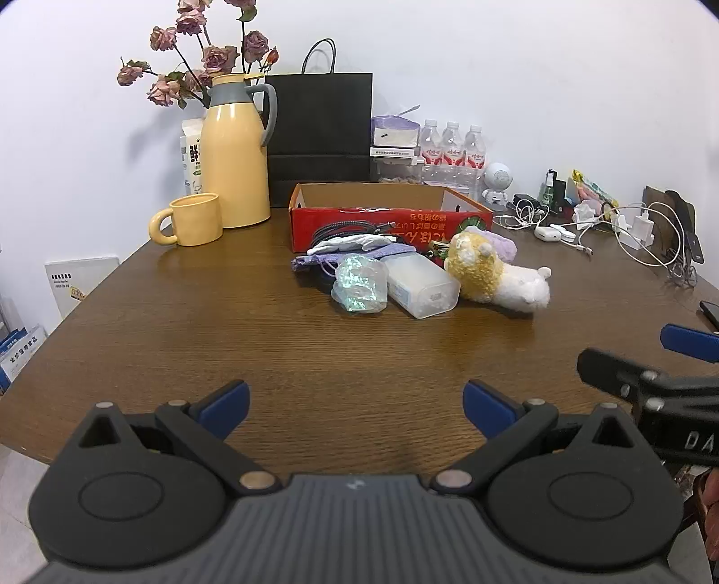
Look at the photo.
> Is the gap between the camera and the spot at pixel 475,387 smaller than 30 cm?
yes
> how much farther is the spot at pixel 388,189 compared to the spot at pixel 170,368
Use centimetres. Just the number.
43.5
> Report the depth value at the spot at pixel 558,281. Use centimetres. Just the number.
46.0
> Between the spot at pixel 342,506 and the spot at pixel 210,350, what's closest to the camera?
spot at pixel 342,506
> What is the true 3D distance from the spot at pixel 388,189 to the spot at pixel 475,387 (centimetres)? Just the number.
64.7
